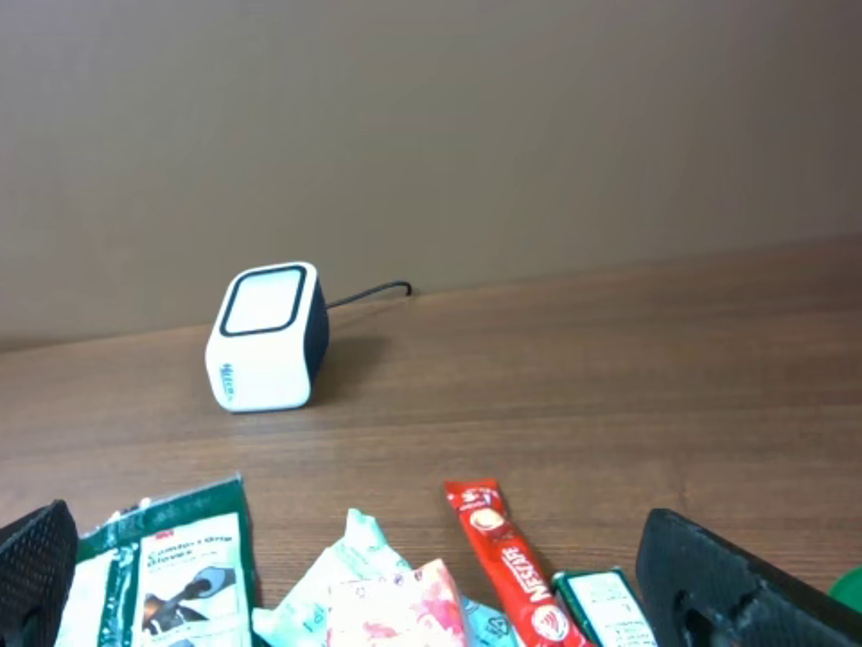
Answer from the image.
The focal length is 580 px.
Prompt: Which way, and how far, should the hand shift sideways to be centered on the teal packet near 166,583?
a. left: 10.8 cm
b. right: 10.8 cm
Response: a

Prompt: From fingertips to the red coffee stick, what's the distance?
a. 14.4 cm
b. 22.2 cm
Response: b

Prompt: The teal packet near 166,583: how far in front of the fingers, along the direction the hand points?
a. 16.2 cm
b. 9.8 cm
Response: a

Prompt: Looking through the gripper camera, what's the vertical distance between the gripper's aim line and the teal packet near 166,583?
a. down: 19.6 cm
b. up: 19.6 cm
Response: a

